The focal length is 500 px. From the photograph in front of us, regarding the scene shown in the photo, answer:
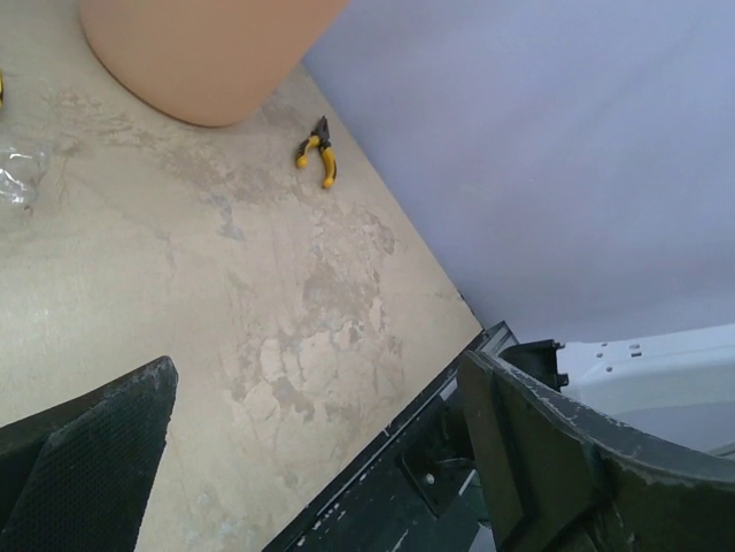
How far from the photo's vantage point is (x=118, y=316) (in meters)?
0.360

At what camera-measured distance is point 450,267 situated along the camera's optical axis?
81.9 cm

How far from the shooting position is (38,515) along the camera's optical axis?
7.5cm

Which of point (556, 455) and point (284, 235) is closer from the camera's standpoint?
point (556, 455)

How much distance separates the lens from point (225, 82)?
0.492 m

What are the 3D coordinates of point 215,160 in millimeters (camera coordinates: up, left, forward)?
(125, 165, 529)

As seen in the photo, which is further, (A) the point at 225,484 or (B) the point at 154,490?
(A) the point at 225,484

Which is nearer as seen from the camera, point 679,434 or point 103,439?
point 103,439

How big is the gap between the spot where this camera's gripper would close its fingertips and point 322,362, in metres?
0.340

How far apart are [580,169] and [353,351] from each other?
415 millimetres

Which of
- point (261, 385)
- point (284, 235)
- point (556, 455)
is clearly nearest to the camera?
point (556, 455)

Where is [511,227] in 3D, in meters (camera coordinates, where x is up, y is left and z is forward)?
(0.073, -0.216, 0.754)

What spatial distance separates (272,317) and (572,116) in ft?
1.618

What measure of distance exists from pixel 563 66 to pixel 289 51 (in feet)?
1.264

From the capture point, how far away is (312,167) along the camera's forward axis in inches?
26.03

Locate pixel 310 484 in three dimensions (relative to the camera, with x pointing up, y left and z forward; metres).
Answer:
(-0.170, 0.047, 0.400)

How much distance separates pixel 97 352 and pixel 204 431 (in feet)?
0.312

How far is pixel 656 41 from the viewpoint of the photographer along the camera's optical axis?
0.611m

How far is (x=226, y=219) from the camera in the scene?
0.495m

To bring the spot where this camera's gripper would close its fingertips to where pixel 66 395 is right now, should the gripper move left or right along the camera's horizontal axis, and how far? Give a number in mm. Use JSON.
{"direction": "left", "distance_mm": 180}

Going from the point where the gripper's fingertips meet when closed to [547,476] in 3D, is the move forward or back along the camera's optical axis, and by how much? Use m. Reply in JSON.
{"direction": "back", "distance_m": 0.058}

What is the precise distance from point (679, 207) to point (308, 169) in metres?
0.477

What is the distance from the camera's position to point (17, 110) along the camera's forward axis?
0.389 m

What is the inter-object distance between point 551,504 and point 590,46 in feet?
2.300

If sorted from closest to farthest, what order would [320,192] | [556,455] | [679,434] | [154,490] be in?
[556,455] < [154,490] < [320,192] < [679,434]

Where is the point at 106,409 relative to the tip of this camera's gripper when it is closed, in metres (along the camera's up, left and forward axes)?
(-0.002, 0.041, -0.050)

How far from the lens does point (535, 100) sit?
69.6 cm
